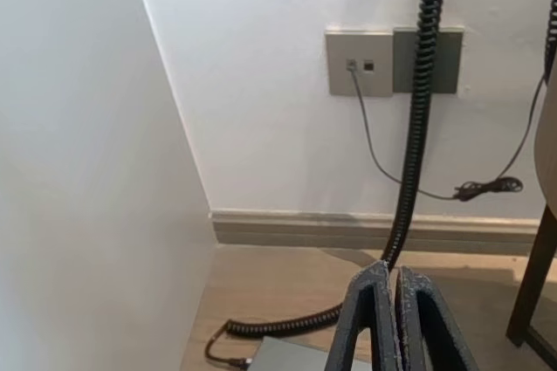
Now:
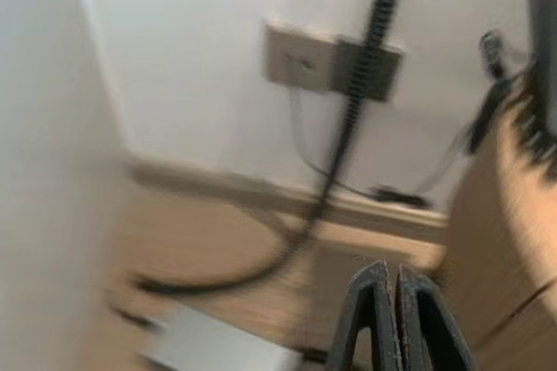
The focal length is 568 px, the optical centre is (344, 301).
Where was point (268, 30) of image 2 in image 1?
[327, 39]
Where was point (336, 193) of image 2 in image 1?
[421, 214]
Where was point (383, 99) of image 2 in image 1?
[452, 91]
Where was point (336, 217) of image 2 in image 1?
[424, 242]
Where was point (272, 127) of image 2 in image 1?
[345, 150]
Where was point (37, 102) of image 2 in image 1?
[120, 129]
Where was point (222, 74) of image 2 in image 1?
[290, 100]
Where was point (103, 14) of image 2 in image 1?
[177, 61]
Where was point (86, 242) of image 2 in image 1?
[177, 287]
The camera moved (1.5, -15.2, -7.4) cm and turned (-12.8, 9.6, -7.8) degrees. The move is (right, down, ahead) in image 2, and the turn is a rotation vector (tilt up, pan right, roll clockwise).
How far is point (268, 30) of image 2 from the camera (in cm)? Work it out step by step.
Same point in image 1: (327, 39)
Lens distortion: small
Without the rotation = (327, 39) rotated by (12.8, -9.6, 7.8) degrees = (272, -148)
Parallax in y = -148 − 30 = -178 px
Pixels from centre = -148 − 301 = -449 px
Depth = (focal length × move down − pixels from centre × move ahead) / parallax = (568 × (-15.2) − (-449) × (-7.4)) / (-178) = (-8633.6 − 3322.6) / (-178) = -11956.2 / (-178) = 67.2 cm
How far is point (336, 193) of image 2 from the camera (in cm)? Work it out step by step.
Same point in image 1: (421, 214)
Lens distortion: small
Without the rotation = (421, 214) rotated by (12.8, -9.6, 7.8) degrees = (348, 85)
Parallax in y = 85 − 193 = -108 px
Pixels from centre = 85 − 301 = -216 px
Depth = (focal length × move down − pixels from centre × move ahead) / parallax = (568 × (-15.2) − (-216) × (-7.4)) / (-108) = (-8633.6 − 1598.4) / (-108) = -10232 / (-108) = 94.7 cm
